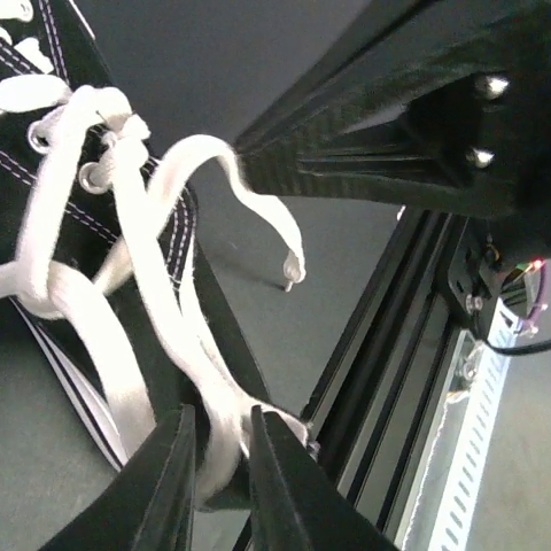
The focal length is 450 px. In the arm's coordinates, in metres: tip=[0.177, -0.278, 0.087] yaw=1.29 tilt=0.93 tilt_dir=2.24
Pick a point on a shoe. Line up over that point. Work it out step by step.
Shoe: at (2, 92)
Spot straight below the gripper: (98, 422)
Offset right in the picture ≈ -0.047 m
Offset up in the picture ≈ 0.085 m
Picture right, in the arm's axes = (cos(yaw), sin(yaw)) = (cos(1.29), sin(1.29)) = (0.277, 0.961)
Picture up, in the arm's axes = (-sin(yaw), cos(yaw)) = (-0.961, 0.277)
Move = offset right · picture right + offset up · picture up = -0.047 · (0.277, 0.961) + 0.085 · (-0.961, 0.277) = (-0.095, -0.022) m
New position = tip + move = (0.177, -0.278) + (-0.095, -0.022) = (0.082, -0.300) m
Distance to move = √((-0.095)² + (-0.022)²) = 0.098 m
Lined up before moving (within 0.02 m)? 0.098 ≥ 0.02, so no
